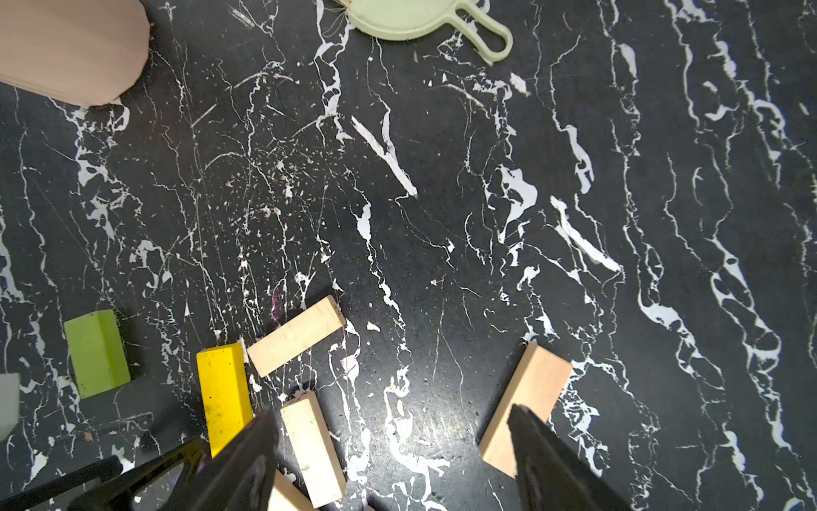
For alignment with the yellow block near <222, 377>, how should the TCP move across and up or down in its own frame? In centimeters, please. Left by 13.8 cm, down by 9.0 cm
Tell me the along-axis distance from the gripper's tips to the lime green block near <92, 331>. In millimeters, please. 117 mm
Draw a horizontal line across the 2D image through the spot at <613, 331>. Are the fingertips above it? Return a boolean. False
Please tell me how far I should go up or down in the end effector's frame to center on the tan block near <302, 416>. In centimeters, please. Down by 11.2 cm
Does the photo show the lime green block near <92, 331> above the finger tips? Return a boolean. True
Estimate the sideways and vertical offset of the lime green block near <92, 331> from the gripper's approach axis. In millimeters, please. Left by 247 mm, down by 63 mm
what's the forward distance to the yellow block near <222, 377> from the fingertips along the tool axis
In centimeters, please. 9.8 cm
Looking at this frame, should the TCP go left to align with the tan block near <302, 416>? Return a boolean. True
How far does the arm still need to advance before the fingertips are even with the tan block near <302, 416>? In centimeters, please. 8.4 cm
